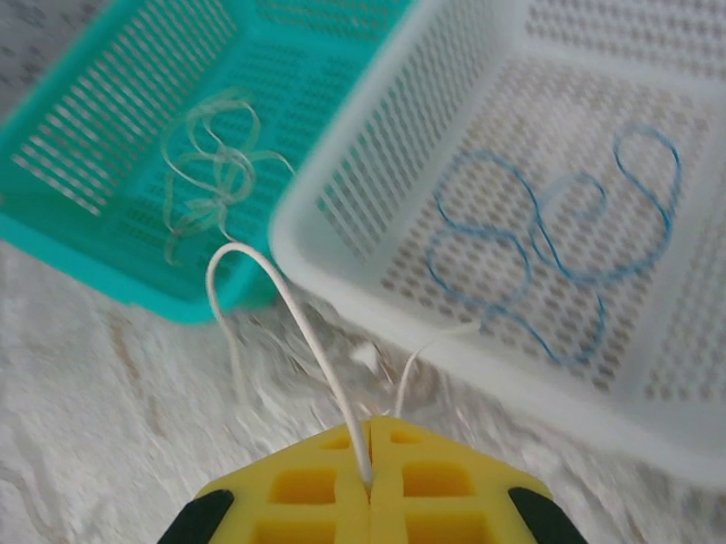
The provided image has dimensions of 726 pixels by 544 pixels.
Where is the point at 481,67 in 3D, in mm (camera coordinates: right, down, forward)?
(102, -179, 385)

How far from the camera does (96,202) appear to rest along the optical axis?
1.325 feet

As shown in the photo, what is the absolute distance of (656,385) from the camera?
0.279m

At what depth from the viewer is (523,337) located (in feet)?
1.000

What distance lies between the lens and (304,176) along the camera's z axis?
263mm

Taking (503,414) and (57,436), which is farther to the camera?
(57,436)

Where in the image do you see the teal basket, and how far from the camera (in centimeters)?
(102, 215), 41.0 centimeters

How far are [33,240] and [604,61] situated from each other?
18.11 inches

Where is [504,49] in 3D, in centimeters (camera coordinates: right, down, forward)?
(12.6, -20.2, 39.8)

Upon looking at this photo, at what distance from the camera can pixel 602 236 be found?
1.059ft

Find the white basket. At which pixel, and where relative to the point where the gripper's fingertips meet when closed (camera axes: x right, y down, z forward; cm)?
(342, 244), offset (-1.6, -5.5, 20.7)

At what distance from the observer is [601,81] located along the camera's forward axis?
0.376 metres

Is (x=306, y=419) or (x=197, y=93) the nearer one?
(x=306, y=419)

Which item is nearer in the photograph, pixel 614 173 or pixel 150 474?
pixel 150 474

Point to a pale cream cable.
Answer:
[294,307]

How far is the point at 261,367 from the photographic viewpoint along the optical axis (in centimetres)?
33.7

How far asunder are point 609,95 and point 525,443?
0.958 feet

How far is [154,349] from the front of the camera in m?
0.359

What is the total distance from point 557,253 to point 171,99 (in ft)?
1.268

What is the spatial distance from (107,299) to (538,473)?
0.368 meters
